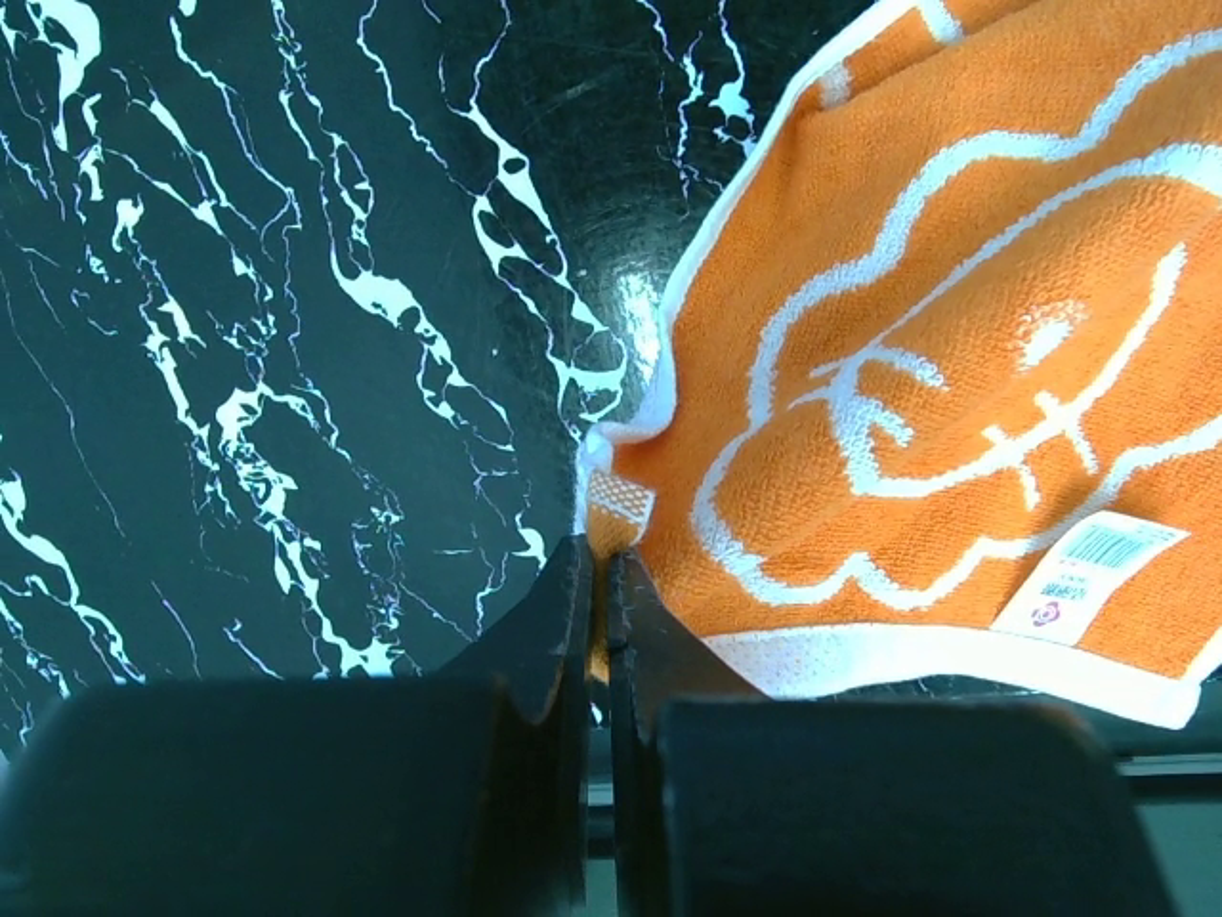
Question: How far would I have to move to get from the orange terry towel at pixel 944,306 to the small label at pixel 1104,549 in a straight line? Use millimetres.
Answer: roughly 90 mm

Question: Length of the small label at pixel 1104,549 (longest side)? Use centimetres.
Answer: I'd guess 4.5 cm.

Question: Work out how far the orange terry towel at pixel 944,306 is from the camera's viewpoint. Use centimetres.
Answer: About 17.7 cm.

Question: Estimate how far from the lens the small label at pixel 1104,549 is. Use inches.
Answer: 8.1 in or so.

